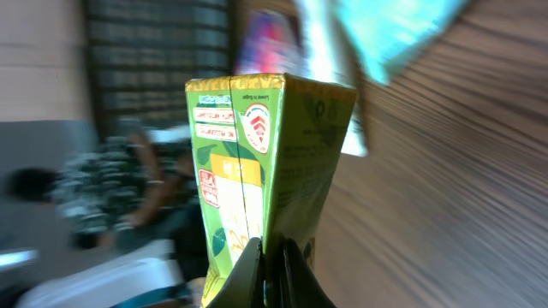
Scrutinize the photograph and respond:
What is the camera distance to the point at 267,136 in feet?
0.272

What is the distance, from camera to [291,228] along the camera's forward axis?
99 millimetres

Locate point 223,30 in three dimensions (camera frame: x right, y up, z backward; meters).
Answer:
(-0.092, 0.232, -0.524)

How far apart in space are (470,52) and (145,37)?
1.527 ft

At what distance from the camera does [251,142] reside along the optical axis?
9.0cm

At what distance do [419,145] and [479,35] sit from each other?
0.256ft

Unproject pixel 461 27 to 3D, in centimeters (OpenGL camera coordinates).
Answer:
(11.6, 7.7, -16.9)

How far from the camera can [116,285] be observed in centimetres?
42.4

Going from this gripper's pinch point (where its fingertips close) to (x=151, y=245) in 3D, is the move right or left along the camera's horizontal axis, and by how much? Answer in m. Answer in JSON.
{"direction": "left", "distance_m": 0.195}

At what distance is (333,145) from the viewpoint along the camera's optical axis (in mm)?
104

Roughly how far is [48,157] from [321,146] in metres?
1.602

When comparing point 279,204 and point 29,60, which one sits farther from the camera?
point 29,60

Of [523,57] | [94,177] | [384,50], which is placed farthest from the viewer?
[94,177]

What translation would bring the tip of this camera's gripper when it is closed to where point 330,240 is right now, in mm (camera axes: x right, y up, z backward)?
(69, -69, -232)

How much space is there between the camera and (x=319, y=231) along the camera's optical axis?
0.349 meters

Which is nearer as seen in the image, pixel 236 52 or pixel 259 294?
pixel 259 294

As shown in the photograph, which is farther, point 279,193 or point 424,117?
point 424,117

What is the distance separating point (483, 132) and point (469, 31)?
0.061 meters

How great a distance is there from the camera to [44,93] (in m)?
1.224

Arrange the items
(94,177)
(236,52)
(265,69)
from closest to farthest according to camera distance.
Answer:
(265,69) < (236,52) < (94,177)

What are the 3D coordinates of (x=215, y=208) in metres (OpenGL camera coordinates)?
(-0.024, -0.024, -0.118)

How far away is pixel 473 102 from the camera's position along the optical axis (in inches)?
6.51

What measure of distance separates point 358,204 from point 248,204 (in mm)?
202

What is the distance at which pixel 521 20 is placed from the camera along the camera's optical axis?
141mm

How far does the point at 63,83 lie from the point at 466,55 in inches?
60.15

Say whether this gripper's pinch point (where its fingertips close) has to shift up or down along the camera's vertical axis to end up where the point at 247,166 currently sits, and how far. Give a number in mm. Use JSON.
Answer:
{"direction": "up", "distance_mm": 30}

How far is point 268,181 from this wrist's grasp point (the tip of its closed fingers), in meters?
0.027
